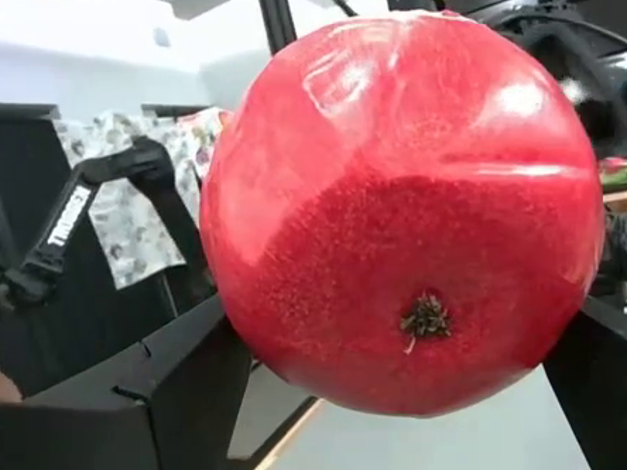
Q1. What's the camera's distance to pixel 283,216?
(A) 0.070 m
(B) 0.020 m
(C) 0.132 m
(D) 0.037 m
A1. A

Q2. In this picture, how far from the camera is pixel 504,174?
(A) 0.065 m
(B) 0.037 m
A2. A

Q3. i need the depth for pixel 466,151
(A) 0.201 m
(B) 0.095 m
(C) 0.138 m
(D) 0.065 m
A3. D

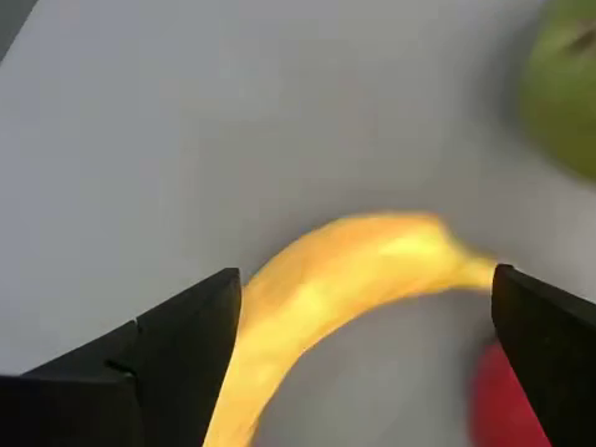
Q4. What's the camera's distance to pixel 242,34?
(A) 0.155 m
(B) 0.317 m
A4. A

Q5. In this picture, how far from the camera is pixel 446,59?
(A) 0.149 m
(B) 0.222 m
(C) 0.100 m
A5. A

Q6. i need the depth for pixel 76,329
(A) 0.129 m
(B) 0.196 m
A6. B

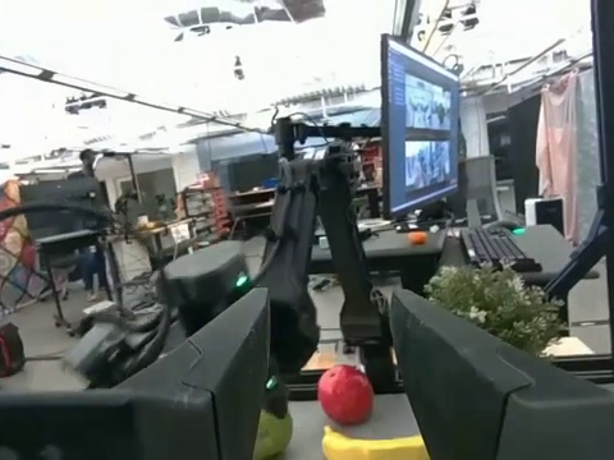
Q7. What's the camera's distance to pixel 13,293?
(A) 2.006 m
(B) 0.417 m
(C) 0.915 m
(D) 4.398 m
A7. D

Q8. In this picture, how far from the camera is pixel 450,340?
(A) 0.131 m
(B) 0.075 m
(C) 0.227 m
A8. B

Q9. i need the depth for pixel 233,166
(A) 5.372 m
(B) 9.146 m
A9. A

